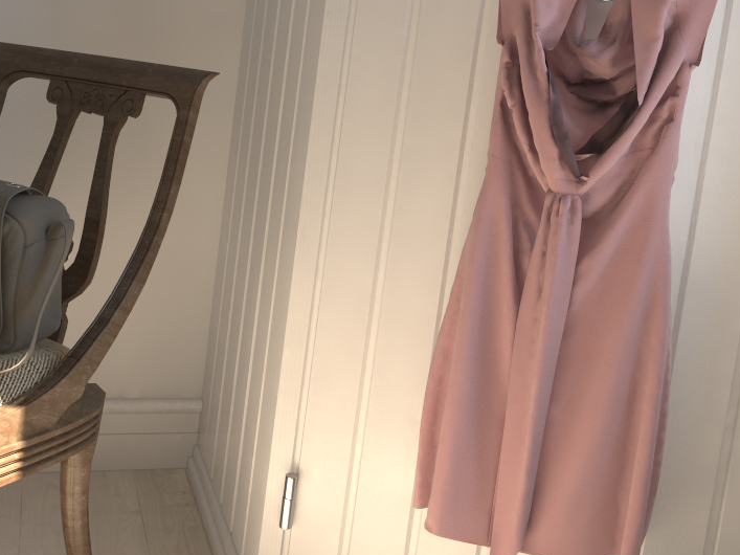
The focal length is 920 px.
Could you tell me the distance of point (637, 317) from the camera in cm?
122

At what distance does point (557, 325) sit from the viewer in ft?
4.05

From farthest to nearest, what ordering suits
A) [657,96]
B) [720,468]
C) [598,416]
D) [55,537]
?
[55,537], [720,468], [598,416], [657,96]

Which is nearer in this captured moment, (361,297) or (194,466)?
(361,297)

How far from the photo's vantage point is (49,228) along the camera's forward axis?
126 cm

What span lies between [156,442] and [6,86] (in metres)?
0.87

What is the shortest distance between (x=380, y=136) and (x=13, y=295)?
55cm

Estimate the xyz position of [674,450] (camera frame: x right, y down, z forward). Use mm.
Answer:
(428, 241, 1328)

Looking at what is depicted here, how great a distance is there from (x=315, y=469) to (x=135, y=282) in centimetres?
41

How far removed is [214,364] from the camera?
201 cm

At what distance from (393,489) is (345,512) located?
0.10 metres

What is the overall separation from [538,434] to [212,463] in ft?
2.94

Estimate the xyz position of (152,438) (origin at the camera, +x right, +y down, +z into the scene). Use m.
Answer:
(-0.47, 0.35, 2.08)

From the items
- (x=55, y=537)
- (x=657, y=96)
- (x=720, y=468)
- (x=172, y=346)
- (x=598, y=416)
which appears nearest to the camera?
(x=657, y=96)

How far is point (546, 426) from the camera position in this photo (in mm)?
1283

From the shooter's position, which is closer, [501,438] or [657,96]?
[657,96]

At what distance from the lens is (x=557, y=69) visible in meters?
1.22

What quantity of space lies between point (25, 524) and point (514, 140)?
3.97 feet

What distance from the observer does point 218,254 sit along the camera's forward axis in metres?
2.04

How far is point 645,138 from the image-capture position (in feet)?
3.91

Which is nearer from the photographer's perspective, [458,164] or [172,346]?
[458,164]

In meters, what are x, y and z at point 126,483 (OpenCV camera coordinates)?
(-0.51, 0.43, 2.03)

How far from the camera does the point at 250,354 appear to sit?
66.8 inches
